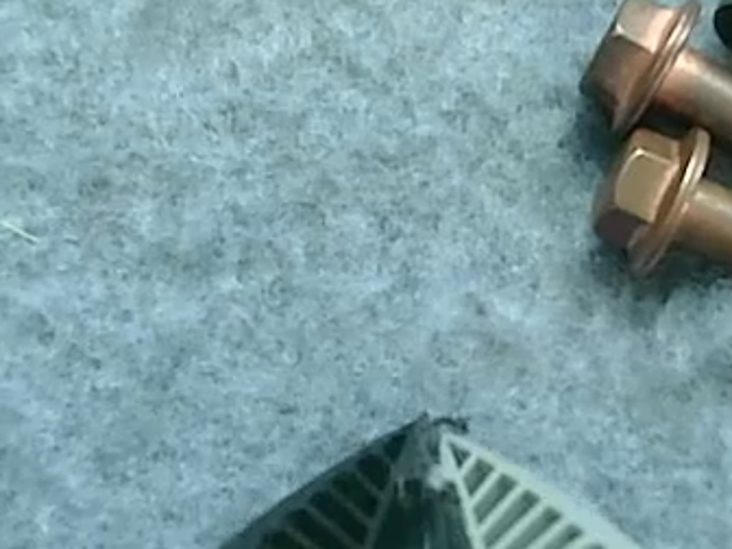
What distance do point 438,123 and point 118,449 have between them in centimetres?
6.5

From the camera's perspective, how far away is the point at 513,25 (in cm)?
14.3

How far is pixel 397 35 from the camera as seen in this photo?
145 mm

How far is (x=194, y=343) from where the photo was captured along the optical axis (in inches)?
5.61

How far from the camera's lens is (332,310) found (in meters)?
0.141

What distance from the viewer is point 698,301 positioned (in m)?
0.134

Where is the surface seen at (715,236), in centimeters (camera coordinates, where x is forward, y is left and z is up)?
(12.6, -4.6, 0.5)

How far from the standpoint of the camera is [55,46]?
151 millimetres

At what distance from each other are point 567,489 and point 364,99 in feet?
0.207

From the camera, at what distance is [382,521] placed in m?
0.113

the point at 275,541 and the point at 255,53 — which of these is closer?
the point at 275,541

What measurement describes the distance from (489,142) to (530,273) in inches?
0.79

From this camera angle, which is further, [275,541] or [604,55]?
[604,55]

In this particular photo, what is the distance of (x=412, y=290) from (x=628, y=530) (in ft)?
0.148

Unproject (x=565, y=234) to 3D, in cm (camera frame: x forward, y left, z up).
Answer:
(13.9, -2.9, 0.6)

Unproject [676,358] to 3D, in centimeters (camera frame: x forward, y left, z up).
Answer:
(13.4, -4.4, -1.2)

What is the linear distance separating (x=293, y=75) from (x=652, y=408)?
0.232 feet

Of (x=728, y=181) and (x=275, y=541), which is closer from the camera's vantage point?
(x=275, y=541)

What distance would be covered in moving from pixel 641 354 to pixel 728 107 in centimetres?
3.6

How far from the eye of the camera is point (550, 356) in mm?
137

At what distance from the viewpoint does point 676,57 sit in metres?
0.126
